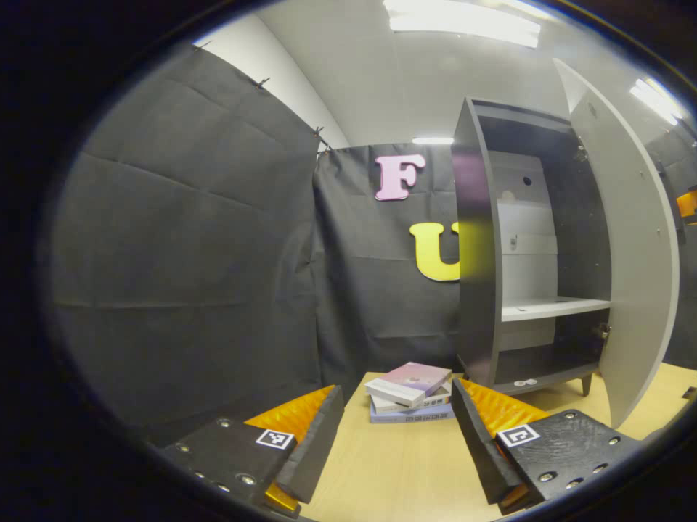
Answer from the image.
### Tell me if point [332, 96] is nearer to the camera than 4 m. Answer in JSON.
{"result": true}

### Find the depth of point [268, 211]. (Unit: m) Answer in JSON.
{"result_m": 0.93}

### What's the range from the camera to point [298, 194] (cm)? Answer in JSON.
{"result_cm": 113}

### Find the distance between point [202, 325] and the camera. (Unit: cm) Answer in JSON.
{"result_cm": 57}

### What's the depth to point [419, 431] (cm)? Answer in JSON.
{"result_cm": 41}

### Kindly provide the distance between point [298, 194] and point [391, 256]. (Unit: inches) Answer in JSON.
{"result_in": 23}

